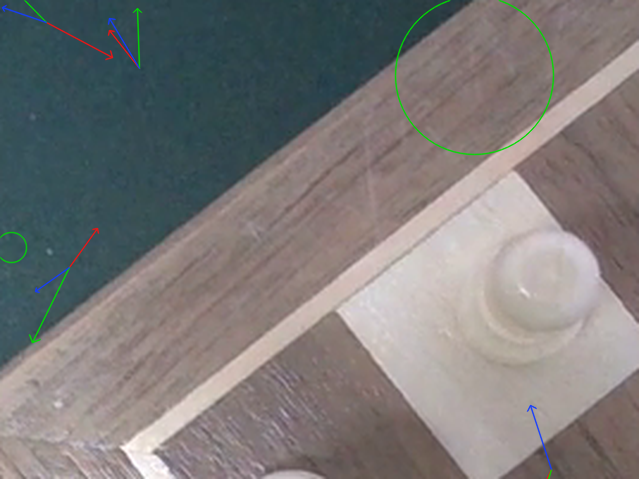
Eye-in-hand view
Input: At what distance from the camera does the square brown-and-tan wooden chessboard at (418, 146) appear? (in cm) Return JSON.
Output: {"value_cm": 12.4}
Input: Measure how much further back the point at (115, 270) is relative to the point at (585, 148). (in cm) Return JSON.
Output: {"value_cm": 2.7}
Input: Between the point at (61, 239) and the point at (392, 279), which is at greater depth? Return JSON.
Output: {"value": "point at (61, 239)"}
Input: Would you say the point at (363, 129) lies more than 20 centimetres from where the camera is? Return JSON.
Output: {"value": false}
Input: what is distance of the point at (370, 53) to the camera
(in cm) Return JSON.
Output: {"value_cm": 15.2}
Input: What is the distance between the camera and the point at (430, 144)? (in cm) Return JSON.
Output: {"value_cm": 12.4}
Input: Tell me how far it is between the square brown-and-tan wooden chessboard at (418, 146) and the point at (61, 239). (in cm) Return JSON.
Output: {"value_cm": 6.1}
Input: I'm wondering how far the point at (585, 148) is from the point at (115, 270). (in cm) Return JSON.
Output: {"value_cm": 7.4}
